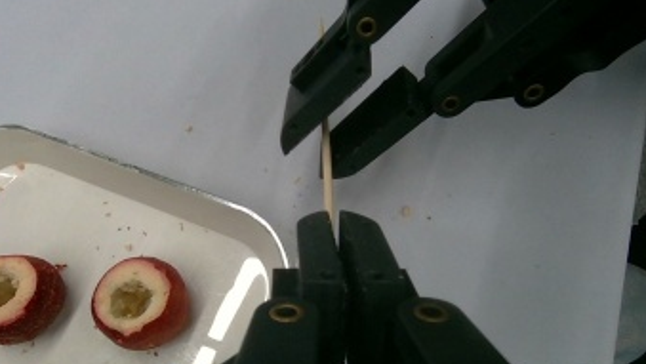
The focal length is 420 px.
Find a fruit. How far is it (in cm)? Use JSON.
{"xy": [10, 302], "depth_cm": 13.5}
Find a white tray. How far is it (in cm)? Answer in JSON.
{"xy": [14, 193], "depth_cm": 17.1}
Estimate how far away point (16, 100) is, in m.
0.19
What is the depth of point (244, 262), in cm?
15.7
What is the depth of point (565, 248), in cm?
15.7
